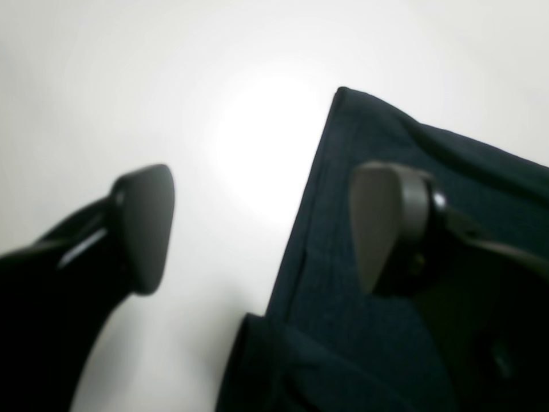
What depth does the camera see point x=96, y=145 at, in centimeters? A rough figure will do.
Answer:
21 cm
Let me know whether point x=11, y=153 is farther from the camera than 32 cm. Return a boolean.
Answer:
false
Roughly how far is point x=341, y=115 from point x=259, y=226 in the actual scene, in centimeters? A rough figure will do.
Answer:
11 cm
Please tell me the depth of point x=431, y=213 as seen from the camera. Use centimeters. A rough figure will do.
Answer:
7 cm
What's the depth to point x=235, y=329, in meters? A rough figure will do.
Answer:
0.19 m
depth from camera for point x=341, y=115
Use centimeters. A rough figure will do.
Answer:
24 cm
